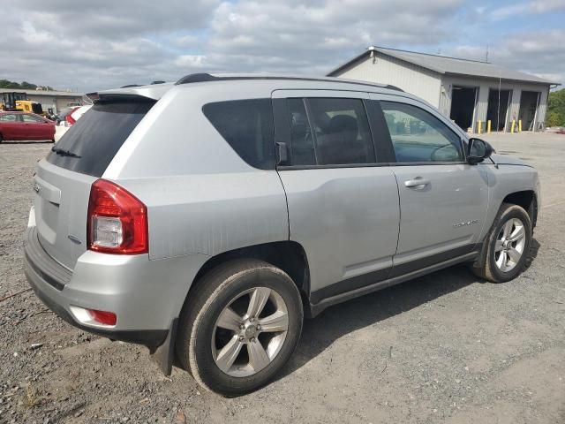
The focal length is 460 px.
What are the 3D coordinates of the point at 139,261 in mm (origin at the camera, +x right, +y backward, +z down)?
(-710, -2305, 244)

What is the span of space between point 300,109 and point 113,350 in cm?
211

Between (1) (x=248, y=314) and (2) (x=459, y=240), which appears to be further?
(2) (x=459, y=240)

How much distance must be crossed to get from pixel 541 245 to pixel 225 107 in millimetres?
4812

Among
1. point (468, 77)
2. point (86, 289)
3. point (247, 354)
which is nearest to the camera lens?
point (86, 289)

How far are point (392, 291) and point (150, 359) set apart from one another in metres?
2.35

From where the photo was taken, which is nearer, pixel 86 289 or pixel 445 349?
pixel 86 289

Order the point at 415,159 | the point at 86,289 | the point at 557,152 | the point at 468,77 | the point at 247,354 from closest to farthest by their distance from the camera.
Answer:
the point at 86,289 → the point at 247,354 → the point at 415,159 → the point at 557,152 → the point at 468,77

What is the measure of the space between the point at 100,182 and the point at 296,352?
1.82 meters

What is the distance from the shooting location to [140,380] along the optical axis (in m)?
2.92

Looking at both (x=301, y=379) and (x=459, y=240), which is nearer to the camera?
(x=301, y=379)

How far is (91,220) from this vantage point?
7.80 ft

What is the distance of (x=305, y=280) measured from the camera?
3047 mm

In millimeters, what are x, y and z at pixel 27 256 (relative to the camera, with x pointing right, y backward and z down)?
(-1642, -2986, 287)

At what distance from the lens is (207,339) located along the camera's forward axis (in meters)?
2.58

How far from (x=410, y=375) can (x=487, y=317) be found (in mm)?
1235

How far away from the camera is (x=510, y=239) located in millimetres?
4605

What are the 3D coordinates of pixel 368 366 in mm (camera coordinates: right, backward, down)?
(582, -3129, 1041)

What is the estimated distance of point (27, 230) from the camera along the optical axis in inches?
129

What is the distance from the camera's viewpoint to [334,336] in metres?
3.54

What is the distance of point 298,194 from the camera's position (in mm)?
2842

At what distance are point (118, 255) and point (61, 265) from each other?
0.56 metres

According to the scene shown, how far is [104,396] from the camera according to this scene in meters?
2.76
